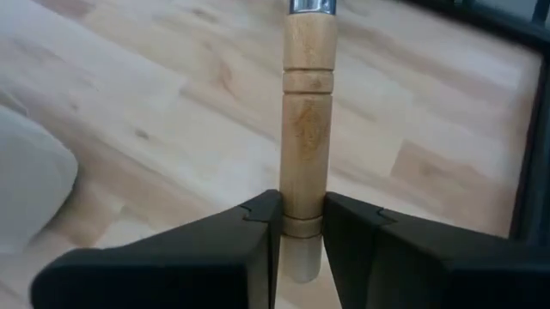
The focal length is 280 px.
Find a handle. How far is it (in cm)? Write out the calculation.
Location: (306, 102)
Opposite edges: (281, 139), (329, 141)
Span in the image = sqrt((329 - 281)^2 + (141 - 139)^2) = 48 px
Real span: about 1.6 cm
Distance from the camera = focal length * real span / span in the image = 280 * 1.6 / 48 = 9.3 cm
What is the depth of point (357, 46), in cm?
30.8
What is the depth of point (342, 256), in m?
0.08
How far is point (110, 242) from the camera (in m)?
0.22
